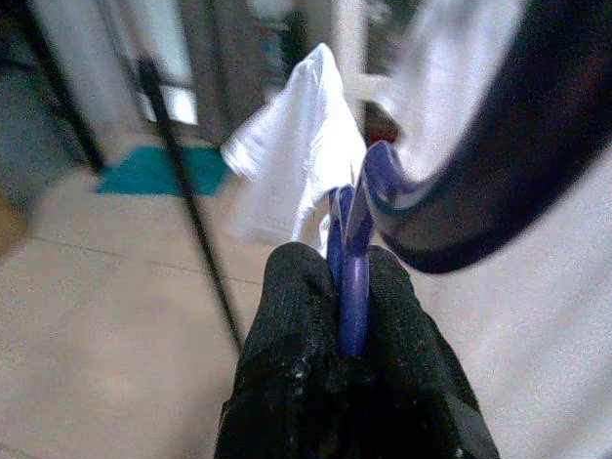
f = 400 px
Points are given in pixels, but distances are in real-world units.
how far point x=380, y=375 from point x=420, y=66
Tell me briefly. Roughly 0.419 m.
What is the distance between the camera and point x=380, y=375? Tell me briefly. Close to 0.062 m.
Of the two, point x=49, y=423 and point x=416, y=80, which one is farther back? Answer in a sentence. Point x=49, y=423 is more distant.
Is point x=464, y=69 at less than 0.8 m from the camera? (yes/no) yes
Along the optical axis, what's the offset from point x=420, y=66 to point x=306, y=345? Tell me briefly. Estimated -0.354 m.
